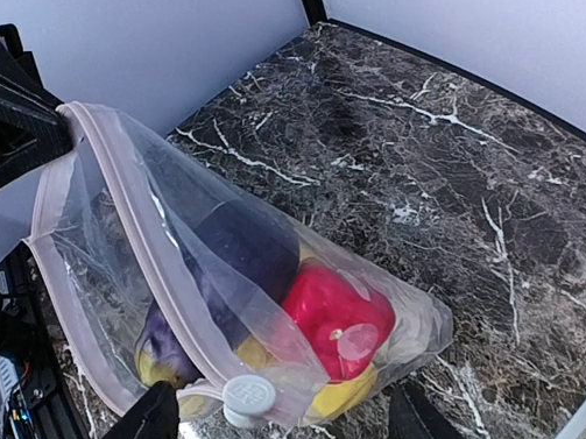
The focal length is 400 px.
### Am I, at my fingertips, closer than 7 cm to the bagged eggplant at 183,282?
Yes.

